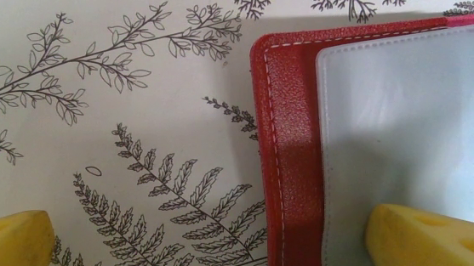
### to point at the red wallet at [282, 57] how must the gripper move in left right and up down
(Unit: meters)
0.018 m to the right, 0.045 m up

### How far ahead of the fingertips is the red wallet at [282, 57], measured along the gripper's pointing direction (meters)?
0.014 m

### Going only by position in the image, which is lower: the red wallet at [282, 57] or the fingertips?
the fingertips

